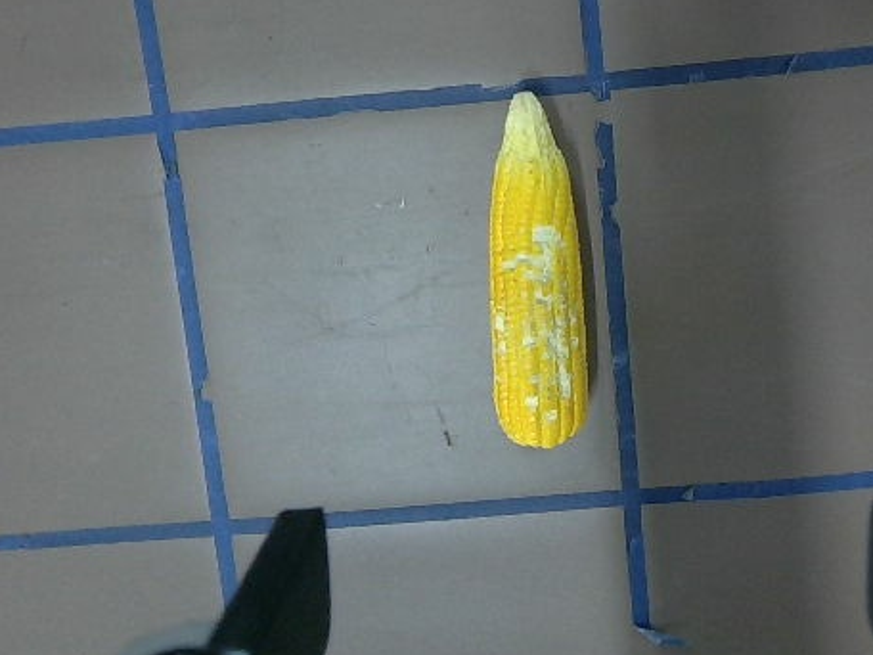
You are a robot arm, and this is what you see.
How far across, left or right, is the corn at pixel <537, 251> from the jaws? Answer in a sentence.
The left/right gap between the gripper fingers and the corn at pixel <537, 251> measures 0.007 m to the left.
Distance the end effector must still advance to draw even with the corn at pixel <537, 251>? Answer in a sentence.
Counting only the direction the gripper points, the corn at pixel <537, 251> is ahead of the jaw tips by 0.277 m.
